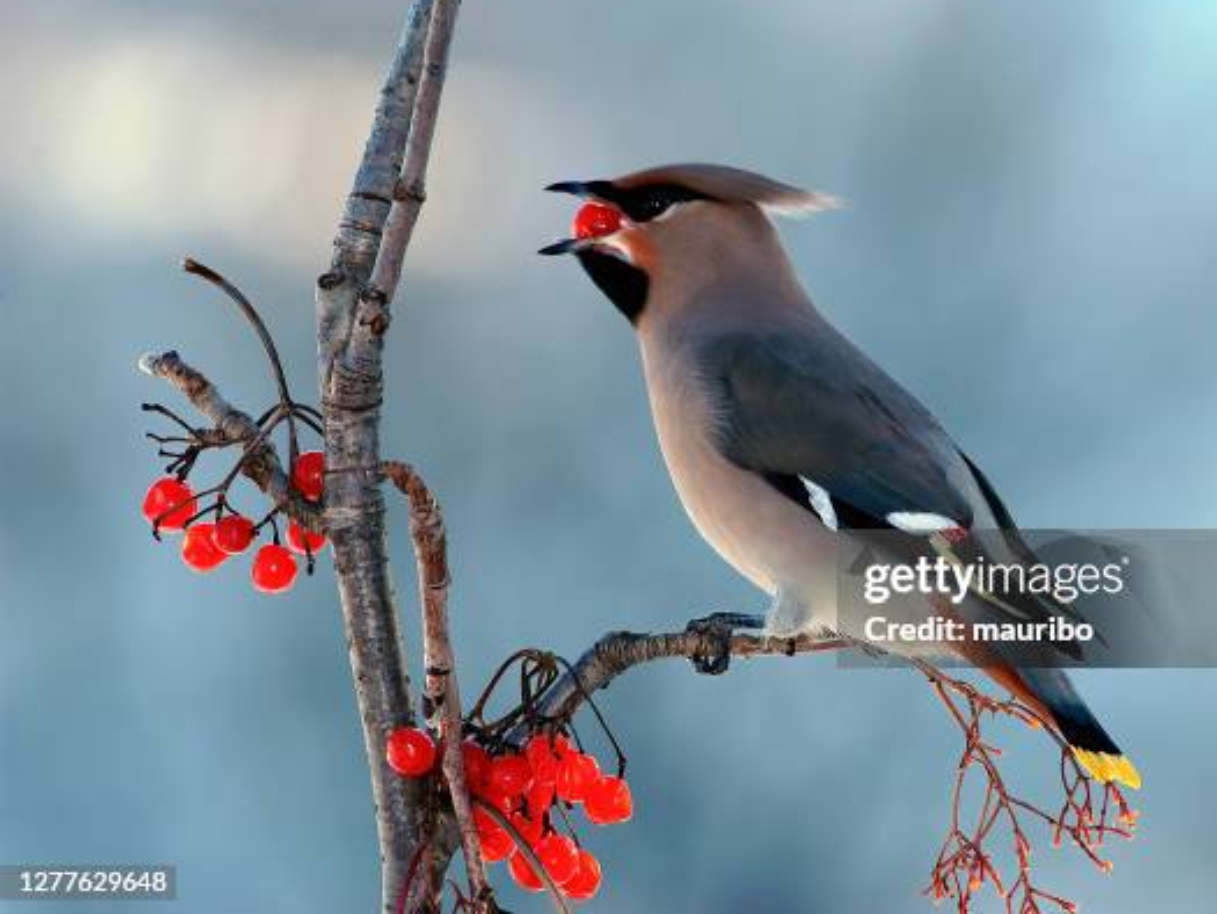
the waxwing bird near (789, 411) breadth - 5.3cm.
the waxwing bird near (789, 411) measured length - 18.1cm.
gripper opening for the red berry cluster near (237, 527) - 3.4cm.
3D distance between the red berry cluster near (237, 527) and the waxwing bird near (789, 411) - 16.4cm.
